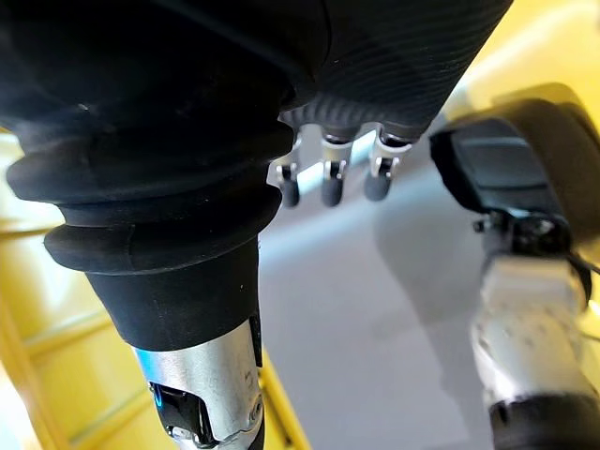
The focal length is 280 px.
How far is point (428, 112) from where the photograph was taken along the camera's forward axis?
0.105 metres

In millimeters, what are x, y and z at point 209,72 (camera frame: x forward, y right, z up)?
(50, -15, 29)

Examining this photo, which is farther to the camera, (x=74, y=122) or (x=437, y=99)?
(x=437, y=99)

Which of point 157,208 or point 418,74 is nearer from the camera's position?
point 157,208

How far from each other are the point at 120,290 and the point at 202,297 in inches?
0.73

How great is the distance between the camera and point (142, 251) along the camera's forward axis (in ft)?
0.185

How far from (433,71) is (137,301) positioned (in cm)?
10.4

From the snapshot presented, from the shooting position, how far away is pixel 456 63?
3.18 inches

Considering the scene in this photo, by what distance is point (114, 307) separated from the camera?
7.0 centimetres

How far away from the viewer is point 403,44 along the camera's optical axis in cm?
7.4

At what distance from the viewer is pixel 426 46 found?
0.075 m

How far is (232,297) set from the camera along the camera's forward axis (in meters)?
0.077

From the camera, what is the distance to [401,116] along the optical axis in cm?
10.7

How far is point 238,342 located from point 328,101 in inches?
3.34

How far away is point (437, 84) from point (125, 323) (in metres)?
0.115

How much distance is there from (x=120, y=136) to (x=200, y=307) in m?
0.043

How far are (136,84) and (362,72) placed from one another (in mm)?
65

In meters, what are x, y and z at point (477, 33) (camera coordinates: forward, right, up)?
(0.072, 0.048, 0.053)

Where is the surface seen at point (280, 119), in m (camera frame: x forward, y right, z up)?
(0.101, -0.004, 0.042)

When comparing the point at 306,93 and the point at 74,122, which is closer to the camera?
the point at 74,122

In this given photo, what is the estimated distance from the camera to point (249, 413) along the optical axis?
90 mm
